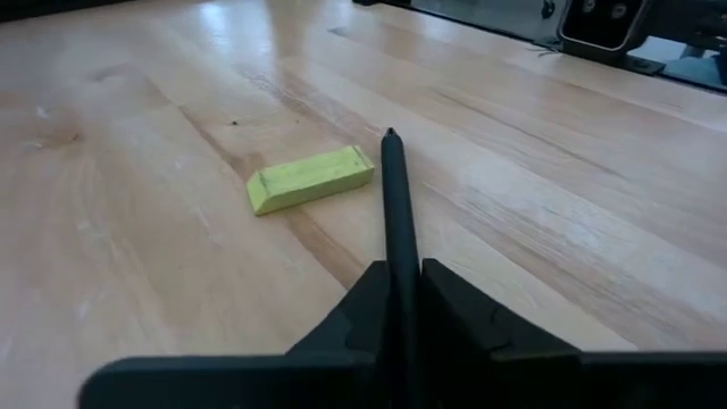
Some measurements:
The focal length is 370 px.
[request] What distance is the small yellow-green eraser from the camera at? I need it in millimetres. A rough figure will do. Write numbers in words.
[reply] one hundred forty-two millimetres
[request] Give an estimate of the overall length of the small yellow-green eraser. I need it in millimetres. A rough figure will do. Write numbers in words.
[reply] fifty millimetres
